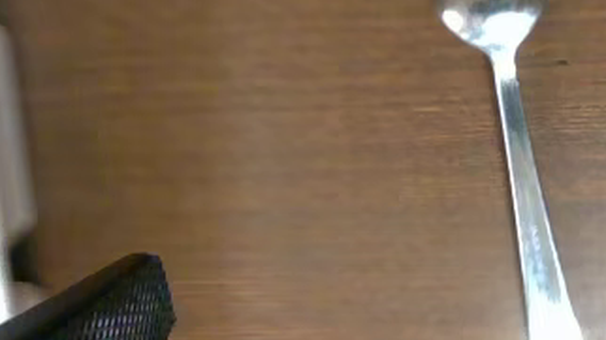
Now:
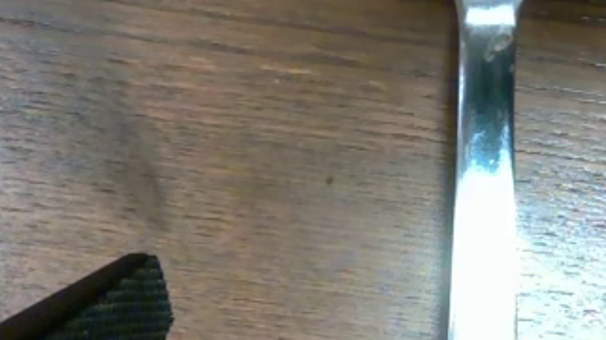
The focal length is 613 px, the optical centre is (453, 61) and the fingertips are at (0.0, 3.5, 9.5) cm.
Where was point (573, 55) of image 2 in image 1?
[546, 80]
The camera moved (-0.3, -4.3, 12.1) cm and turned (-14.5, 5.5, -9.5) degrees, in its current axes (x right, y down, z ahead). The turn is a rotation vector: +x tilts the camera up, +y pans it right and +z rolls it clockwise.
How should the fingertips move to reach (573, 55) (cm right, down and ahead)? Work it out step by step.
Match in image 1: (546, 80)
Lens distortion: small
Corrected for the turn = (546, 80) rotated by (14.5, -5.5, 9.5) degrees = (496, -66)
Shift in y = -66 − 55 = -121 px
Pixels from centre = -66 − 61 = -127 px
Depth = (focal length × move down − pixels from centre × move ahead) ÷ shift = (613 × (-4.3) − (-127) × 12.1) ÷ (-121) = (-2635.9 − (-1536.7)) ÷ (-121) = -1099.2 ÷ (-121) = 9.1 cm
Right of the camera = (x − centre x) × depth ÷ focal length = (573 − 453) × 9.1 ÷ 613 = 1.8 cm
Down from the camera = (y − centre y) × depth ÷ focal length = (55 − 61) × 9.1 ÷ 613 = -0.1 cm
Offset = (right, down, depth) − fingertips = (1.8, -0.1, 9.1) − (0.0, 3.5, 9.5) = (1.8, -3.6, -0.4) cm
Between the fingers? no
